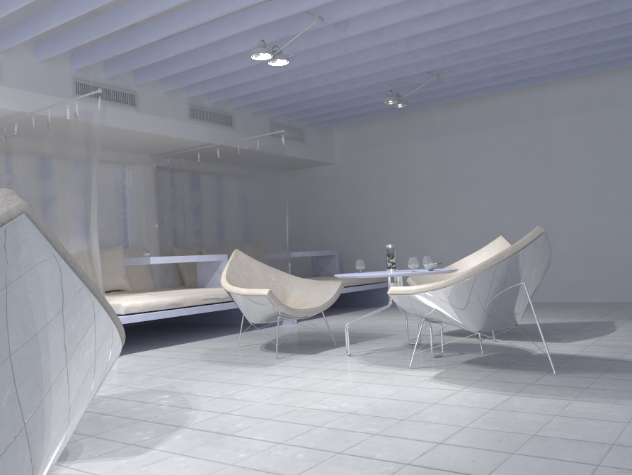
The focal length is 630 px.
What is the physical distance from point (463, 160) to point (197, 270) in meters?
3.60

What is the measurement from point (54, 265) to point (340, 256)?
827 cm

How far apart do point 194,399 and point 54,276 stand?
92.4 inches

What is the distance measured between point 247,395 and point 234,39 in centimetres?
341

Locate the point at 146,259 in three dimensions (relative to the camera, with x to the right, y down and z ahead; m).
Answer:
(-1.62, 0.21, 5.93)

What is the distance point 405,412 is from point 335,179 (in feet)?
21.9

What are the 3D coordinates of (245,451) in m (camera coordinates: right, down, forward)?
(-0.24, 0.74, 2.17)

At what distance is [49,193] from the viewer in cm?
499

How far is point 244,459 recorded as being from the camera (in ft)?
6.82

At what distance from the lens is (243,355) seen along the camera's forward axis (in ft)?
14.5

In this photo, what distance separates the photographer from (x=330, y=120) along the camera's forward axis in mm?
8599

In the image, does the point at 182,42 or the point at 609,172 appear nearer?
the point at 182,42

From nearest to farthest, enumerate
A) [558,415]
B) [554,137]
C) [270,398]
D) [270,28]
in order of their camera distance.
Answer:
1. [558,415]
2. [270,398]
3. [270,28]
4. [554,137]

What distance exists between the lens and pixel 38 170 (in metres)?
5.06

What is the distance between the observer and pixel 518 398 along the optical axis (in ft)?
9.01

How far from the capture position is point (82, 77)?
18.5 feet

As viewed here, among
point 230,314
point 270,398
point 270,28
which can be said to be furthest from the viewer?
point 230,314

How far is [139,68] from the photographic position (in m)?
6.11

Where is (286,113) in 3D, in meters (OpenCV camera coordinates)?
(-0.36, -1.53, 7.71)

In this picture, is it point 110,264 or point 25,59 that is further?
point 110,264

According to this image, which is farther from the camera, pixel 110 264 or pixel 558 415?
pixel 110 264

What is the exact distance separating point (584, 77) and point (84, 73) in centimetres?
538

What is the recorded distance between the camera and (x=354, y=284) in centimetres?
736
